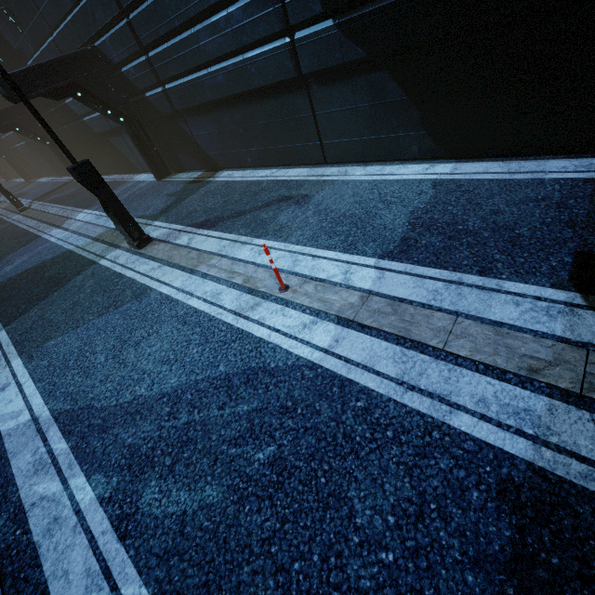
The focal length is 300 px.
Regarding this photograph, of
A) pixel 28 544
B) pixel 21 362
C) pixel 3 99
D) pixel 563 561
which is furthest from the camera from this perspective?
pixel 3 99

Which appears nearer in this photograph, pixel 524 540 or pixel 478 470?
pixel 524 540

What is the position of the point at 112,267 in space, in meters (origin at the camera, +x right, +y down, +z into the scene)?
(-5.27, -0.86, 8.49)

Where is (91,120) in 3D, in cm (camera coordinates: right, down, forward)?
(-1056, -908, 1526)

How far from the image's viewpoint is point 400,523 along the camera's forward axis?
2.60 m

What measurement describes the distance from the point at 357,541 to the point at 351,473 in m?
0.53

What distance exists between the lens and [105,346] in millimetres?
5855

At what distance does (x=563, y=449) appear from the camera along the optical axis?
2607 millimetres

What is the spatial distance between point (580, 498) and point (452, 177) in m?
5.82

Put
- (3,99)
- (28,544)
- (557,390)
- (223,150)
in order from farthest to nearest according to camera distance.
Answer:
(3,99)
(223,150)
(28,544)
(557,390)

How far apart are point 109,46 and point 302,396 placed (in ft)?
46.1

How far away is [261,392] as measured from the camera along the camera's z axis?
3.98 meters

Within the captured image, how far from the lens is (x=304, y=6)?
6250 millimetres

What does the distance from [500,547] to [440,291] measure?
285 centimetres

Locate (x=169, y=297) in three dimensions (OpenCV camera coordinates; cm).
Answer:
(-276, -1, 641)

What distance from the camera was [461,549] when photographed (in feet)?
7.77

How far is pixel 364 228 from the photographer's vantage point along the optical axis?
5.97m

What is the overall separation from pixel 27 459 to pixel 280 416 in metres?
3.99

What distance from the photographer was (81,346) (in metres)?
6.12

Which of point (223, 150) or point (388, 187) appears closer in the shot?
point (388, 187)

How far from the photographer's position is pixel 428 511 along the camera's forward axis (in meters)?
2.59

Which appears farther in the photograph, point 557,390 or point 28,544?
point 28,544

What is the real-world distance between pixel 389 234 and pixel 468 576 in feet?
15.4
